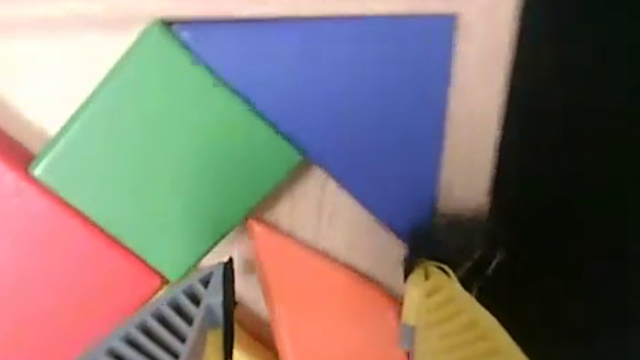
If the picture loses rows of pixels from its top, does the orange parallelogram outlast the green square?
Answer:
yes
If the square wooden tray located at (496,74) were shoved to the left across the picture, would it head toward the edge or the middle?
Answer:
the middle
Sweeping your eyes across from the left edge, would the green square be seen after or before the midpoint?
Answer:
before
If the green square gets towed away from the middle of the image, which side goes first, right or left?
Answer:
left
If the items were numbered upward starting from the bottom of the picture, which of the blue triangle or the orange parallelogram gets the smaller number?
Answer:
the orange parallelogram
